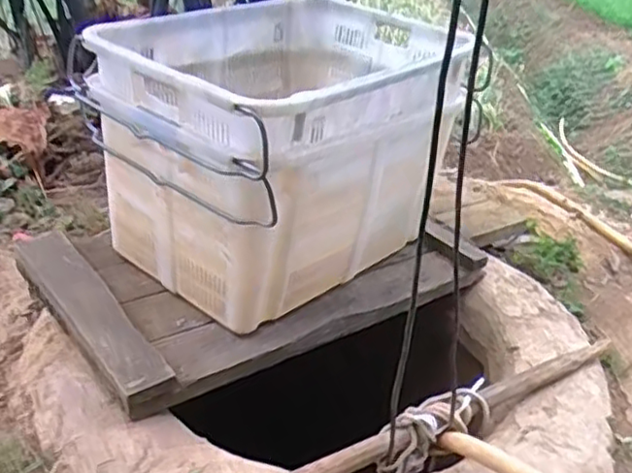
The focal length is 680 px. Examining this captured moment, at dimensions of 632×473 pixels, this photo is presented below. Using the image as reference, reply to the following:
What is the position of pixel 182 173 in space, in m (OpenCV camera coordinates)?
(-0.223, -0.106, 1.125)

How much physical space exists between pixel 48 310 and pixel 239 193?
499mm

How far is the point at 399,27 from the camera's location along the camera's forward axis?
1520 millimetres

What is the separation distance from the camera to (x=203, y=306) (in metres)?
1.265

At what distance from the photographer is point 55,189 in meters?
1.745

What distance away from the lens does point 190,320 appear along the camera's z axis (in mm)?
1255

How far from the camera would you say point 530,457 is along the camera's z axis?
111.9 cm

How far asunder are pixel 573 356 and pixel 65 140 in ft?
4.438

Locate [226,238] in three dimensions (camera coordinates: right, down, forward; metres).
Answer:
(-0.151, 0.004, 1.140)

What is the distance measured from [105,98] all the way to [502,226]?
1.061 meters

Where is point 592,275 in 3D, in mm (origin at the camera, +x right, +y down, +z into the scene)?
(740, 105, 1830)

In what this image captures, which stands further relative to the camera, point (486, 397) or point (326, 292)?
point (326, 292)

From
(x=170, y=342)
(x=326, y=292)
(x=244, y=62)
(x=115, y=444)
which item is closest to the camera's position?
(x=115, y=444)

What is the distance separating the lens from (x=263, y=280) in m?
1.158

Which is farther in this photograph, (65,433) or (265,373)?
(265,373)

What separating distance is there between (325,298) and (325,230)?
0.152 m

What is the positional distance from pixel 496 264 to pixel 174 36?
92.0 centimetres

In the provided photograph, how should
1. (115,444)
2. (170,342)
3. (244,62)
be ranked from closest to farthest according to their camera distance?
1. (115,444)
2. (170,342)
3. (244,62)

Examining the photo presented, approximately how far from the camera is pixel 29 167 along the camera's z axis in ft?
5.738

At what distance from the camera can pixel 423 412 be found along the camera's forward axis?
113.9 cm

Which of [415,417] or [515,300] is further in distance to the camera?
[515,300]

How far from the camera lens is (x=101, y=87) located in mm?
1211

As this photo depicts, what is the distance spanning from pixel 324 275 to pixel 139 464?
1.712 feet
